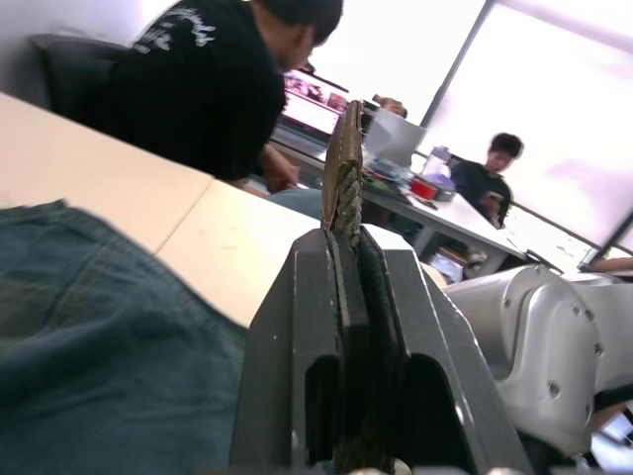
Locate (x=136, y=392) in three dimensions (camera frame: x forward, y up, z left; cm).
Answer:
(24.7, -10.0, 11.5)

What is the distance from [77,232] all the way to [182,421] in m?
0.188

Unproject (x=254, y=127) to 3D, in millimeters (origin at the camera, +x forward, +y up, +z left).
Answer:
(890, 251, 141)

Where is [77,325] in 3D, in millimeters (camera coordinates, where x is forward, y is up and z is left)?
(239, -55, 148)

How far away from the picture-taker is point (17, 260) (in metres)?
0.280

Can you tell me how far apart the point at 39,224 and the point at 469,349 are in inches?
14.73

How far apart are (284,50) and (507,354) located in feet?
3.065

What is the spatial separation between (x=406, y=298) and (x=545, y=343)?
122mm

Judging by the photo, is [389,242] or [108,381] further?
[108,381]

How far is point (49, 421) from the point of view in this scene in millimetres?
205

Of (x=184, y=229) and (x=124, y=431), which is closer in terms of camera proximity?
(x=124, y=431)

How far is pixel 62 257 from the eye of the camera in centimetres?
29.4

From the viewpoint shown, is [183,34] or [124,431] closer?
[124,431]

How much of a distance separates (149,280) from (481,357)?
30.3 centimetres

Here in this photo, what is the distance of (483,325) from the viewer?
0.165 m

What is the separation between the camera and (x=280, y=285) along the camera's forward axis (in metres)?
0.069

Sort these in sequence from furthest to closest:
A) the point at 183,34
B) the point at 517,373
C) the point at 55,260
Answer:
the point at 183,34 > the point at 55,260 > the point at 517,373

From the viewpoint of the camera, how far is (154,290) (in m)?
0.312

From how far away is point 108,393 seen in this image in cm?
23.5

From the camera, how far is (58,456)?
19.6 cm

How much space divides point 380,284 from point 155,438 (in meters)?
0.224

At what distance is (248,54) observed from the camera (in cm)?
82.3

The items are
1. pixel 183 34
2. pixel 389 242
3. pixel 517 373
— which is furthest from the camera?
pixel 183 34
